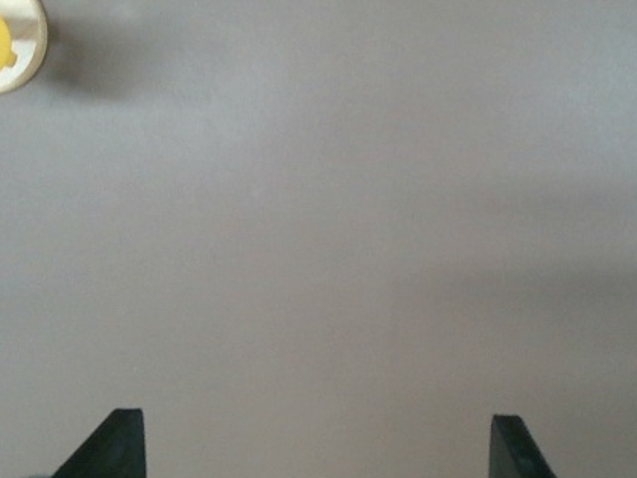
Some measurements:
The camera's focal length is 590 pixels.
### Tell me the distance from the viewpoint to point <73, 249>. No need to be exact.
64 cm.

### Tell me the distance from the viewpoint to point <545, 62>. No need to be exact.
58 cm.

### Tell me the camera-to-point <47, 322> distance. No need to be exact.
66 cm.

